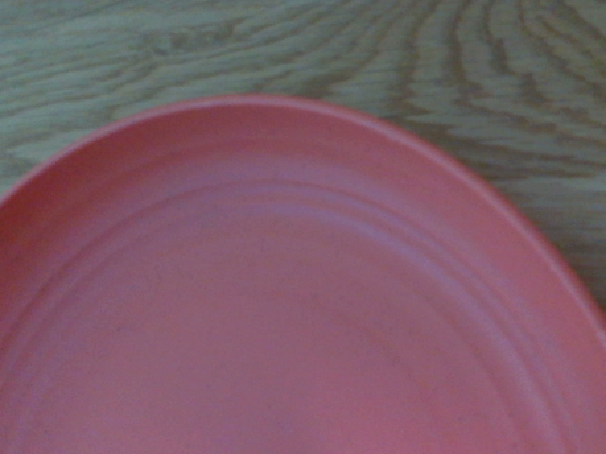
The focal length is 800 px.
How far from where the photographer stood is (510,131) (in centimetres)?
17.7

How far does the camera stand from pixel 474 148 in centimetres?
18.0

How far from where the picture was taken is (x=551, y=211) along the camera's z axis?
17.0cm

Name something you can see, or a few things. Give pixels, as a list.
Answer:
- plate [277,330]

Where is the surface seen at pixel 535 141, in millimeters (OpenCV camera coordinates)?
(51, -19, 174)

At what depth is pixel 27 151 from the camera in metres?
0.24

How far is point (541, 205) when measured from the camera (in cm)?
17.2

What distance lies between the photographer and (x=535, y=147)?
0.17 meters

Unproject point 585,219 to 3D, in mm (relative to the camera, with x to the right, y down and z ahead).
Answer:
(59, -2, 167)

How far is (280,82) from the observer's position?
0.21 metres

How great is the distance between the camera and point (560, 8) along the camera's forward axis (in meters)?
0.18
